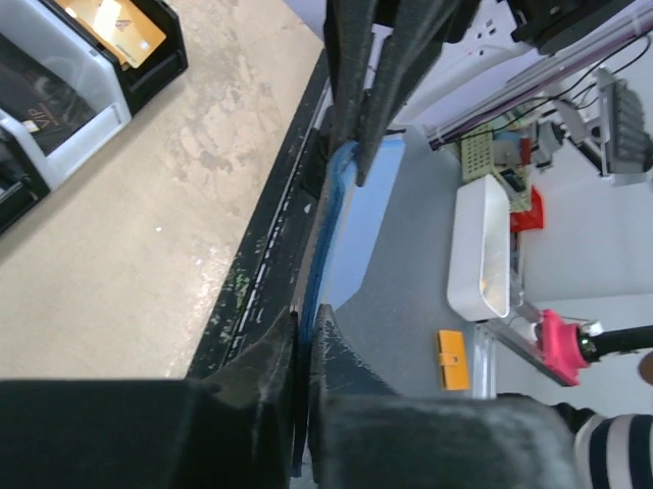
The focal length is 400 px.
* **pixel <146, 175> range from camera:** 46.1 cm
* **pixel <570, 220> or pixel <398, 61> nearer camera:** Pixel <398, 61>
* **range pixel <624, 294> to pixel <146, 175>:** 281.6 cm
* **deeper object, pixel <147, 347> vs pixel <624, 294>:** Pixel <624, 294>
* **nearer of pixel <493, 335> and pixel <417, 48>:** Pixel <417, 48>
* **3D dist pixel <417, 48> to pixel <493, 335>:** 85.6 cm
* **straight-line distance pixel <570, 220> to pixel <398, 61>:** 334.0 cm
